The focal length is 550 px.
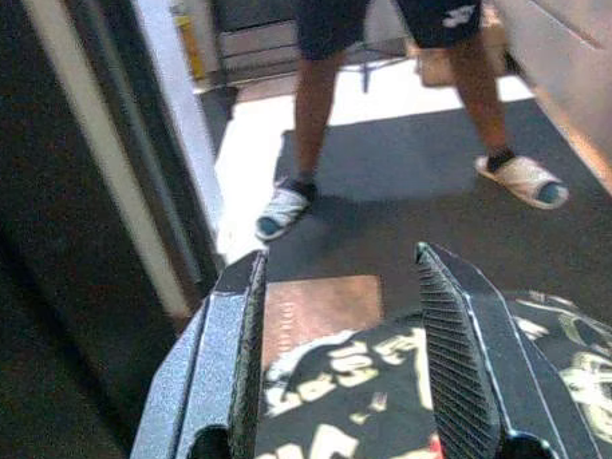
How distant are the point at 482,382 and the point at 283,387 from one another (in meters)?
0.31

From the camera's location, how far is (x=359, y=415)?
0.33m

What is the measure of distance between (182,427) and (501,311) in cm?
5.1

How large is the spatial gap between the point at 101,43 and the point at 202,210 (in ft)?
1.28

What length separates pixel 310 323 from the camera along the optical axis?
43.38 inches

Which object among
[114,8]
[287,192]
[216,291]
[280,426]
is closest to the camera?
[216,291]

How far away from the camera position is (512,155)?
133.8 cm

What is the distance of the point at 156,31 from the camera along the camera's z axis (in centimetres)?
99.1

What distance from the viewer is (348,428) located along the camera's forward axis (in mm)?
323

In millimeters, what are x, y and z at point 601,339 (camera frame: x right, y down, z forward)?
(183, 68, 355)

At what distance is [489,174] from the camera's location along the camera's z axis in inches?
53.65

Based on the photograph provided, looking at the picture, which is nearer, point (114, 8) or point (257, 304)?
point (257, 304)

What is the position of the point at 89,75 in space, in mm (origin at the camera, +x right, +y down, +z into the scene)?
(-352, -250, 857)

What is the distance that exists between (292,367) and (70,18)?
69.0cm

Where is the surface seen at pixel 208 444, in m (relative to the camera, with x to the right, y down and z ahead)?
(-0.013, 0.027, 0.071)

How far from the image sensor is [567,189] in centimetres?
128.1

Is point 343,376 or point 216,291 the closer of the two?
point 216,291

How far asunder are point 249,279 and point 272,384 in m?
0.31

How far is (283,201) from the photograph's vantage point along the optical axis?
1.35 meters

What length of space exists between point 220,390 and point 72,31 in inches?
34.98

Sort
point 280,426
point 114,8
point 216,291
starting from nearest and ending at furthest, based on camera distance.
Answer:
1. point 216,291
2. point 280,426
3. point 114,8

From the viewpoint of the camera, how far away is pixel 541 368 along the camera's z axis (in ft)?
0.26
